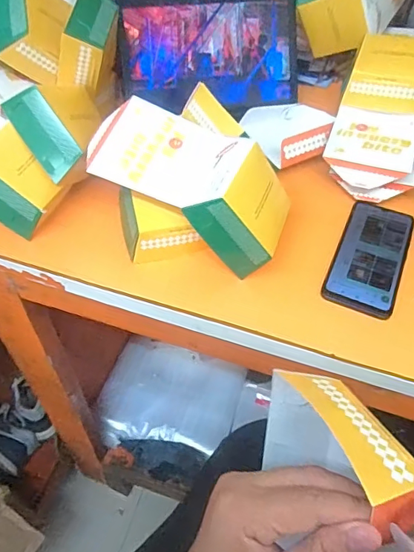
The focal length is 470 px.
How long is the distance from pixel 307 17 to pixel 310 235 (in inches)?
13.71

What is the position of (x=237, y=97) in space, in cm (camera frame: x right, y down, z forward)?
(4.5, -26.4, 68.7)

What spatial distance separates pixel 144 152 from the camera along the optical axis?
0.49 metres

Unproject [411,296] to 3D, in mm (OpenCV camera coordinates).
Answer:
(217, 22, 492)

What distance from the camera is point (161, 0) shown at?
625 millimetres

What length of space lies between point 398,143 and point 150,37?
0.36 metres

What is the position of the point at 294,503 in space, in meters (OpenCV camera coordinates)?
(0.044, 0.115, 0.235)

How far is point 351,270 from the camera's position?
1.683 feet

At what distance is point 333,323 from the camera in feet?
1.62

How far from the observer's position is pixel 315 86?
775 millimetres

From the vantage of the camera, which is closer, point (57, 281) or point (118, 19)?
point (57, 281)

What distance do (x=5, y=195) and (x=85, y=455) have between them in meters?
0.70

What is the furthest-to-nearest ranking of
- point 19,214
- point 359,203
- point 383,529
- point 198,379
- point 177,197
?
point 198,379 > point 359,203 > point 19,214 > point 177,197 > point 383,529

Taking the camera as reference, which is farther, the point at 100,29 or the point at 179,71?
the point at 179,71

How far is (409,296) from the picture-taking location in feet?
1.62

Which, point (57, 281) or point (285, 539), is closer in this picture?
point (285, 539)

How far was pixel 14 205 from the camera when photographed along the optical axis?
0.51m

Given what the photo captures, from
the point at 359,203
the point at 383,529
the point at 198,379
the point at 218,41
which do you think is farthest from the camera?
the point at 198,379

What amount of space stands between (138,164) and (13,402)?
0.80 m

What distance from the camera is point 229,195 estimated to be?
0.45 meters

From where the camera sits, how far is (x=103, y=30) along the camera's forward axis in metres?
0.56

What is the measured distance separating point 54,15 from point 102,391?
809 millimetres

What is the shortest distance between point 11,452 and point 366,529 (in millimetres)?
993
